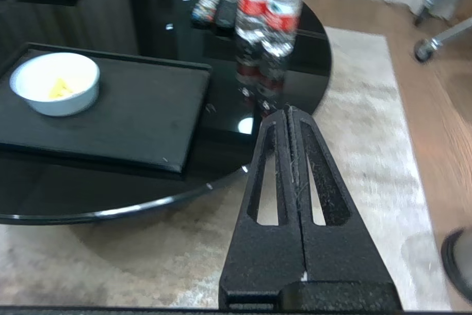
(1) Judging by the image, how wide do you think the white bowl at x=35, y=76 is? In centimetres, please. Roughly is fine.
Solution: Around 13 cm across.
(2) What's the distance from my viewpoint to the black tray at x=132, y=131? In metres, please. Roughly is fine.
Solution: Looks like 0.52 m.
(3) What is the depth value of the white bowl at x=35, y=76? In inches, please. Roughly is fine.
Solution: Roughly 21 in.
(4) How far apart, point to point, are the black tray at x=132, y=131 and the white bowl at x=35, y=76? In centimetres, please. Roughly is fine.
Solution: About 19 cm, straight-line.
